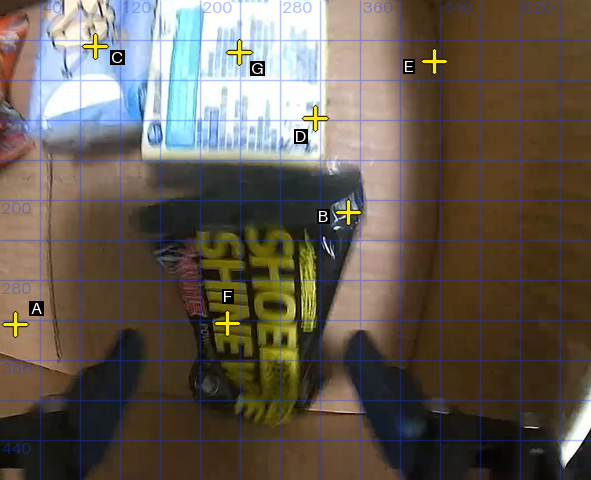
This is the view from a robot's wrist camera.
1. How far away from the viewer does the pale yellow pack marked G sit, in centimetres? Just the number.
9.9
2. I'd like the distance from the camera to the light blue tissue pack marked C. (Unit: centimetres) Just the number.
11.5
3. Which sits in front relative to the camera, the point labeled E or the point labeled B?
point labeled B
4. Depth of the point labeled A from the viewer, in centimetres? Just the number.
17.6
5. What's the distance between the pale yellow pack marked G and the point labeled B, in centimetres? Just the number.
6.7
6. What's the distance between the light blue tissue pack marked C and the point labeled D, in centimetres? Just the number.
10.3
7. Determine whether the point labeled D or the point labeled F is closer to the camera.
point labeled D
